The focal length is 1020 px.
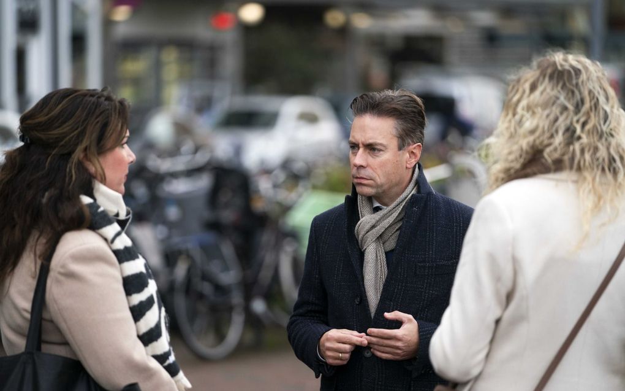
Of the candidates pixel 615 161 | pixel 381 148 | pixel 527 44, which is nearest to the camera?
pixel 615 161

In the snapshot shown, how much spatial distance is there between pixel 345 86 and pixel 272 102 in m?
15.6

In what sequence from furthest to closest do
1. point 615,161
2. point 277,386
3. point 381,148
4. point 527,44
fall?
point 527,44, point 277,386, point 381,148, point 615,161

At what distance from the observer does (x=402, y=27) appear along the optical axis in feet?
134

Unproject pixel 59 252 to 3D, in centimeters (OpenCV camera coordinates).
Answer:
(-72, 16, 291)

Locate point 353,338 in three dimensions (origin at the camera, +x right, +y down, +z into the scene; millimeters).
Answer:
(129, 444, 3178)

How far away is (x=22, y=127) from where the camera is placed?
309 centimetres

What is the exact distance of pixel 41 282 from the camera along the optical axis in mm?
2898

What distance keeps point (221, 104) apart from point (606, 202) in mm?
22011

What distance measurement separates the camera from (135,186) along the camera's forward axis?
8258 mm

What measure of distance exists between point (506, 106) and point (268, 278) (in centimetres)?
615

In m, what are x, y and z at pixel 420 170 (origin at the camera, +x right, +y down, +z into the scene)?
(0.37, -0.08, 3.45)

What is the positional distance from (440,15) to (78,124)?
73.0 ft

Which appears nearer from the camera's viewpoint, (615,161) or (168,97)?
(615,161)

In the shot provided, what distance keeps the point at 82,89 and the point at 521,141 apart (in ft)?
4.53

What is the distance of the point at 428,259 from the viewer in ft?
10.7

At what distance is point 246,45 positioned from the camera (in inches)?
1340

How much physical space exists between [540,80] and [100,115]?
4.29ft

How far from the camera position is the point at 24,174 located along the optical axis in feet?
10.0

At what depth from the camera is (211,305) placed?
8.23 m

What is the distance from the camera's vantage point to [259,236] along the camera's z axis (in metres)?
8.88

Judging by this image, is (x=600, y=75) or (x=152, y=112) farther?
(x=152, y=112)

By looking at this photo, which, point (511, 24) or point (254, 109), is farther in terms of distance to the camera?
point (511, 24)
